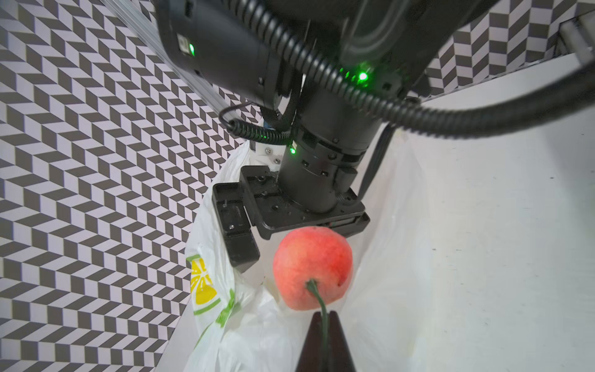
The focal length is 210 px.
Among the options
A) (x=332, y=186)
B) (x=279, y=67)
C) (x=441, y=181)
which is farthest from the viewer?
(x=441, y=181)

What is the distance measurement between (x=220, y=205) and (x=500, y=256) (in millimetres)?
282

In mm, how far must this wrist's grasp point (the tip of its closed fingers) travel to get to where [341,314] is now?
210

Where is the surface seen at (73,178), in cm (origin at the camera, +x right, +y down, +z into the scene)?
(-45.2, -4.0, 38.2)

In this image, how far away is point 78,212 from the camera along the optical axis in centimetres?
38.4

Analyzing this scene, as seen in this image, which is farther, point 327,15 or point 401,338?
point 401,338

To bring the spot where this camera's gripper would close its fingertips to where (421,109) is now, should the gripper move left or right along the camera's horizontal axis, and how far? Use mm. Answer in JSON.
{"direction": "right", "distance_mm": 39}

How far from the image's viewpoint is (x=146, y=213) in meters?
0.461

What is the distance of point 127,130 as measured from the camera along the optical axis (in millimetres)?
445

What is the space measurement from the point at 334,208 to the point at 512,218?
0.209 metres

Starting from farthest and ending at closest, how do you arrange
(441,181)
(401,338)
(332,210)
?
(441,181)
(401,338)
(332,210)

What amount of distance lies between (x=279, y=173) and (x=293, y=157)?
0.084 feet

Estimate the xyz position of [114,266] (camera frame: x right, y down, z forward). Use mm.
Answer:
(-411, 122, 416)

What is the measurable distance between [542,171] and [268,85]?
31.3 cm

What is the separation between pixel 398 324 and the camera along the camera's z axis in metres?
0.241

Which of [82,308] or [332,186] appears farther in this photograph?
[82,308]

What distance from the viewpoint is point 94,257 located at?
15.60 inches

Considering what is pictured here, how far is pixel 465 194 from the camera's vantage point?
271 mm

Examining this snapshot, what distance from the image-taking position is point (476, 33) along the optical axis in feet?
1.179

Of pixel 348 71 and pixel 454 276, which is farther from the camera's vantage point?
pixel 454 276

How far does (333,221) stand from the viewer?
0.589ft

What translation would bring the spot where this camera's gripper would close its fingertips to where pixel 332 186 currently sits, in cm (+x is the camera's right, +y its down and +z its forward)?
(1.2, -6.1, 5.7)

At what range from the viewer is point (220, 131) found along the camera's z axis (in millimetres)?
610

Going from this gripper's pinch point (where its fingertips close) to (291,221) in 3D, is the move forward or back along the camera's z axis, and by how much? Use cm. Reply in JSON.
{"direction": "forward", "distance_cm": 6.1}

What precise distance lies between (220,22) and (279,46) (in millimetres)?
31

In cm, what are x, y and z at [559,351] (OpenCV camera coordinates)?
(19.9, 11.5, 16.8)

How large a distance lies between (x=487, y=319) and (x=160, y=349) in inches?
24.29
